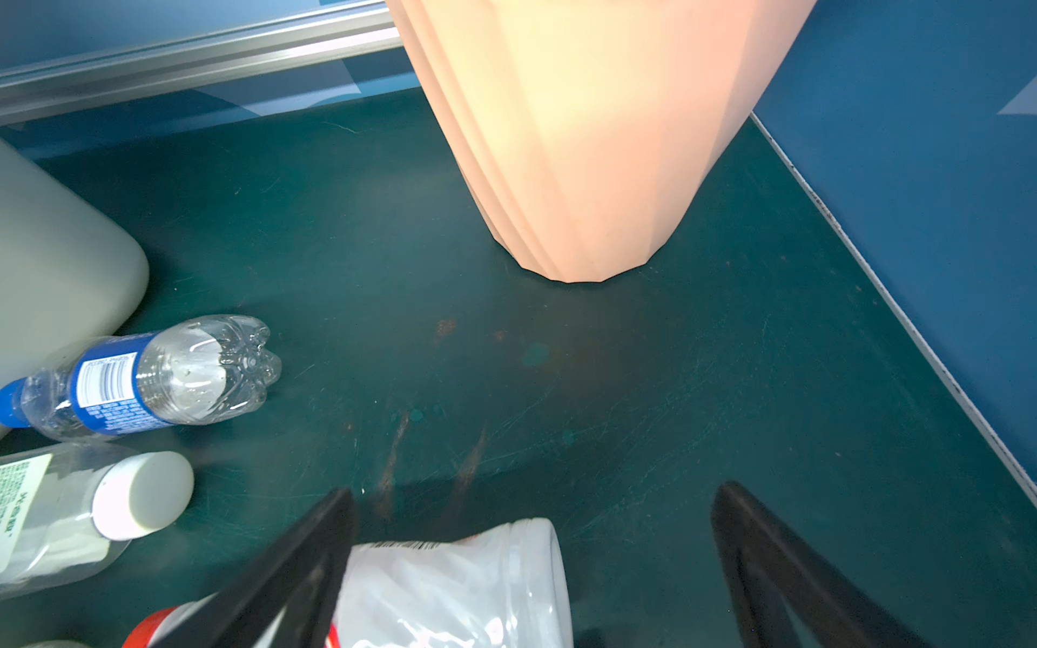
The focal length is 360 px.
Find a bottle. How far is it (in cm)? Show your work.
Location: (192, 374)
Endpoints: (128, 336), (147, 429)
Apparent span = sqrt((147 - 128)^2 + (429 - 336)^2) = 95 px
Physical span: about 5.2 cm
Distance from the camera = focal length * physical span / apparent span = 360 * 5.2 / 95 = 19.7 cm
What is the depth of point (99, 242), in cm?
26.2
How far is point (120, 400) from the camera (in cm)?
20.1
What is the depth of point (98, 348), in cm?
21.2
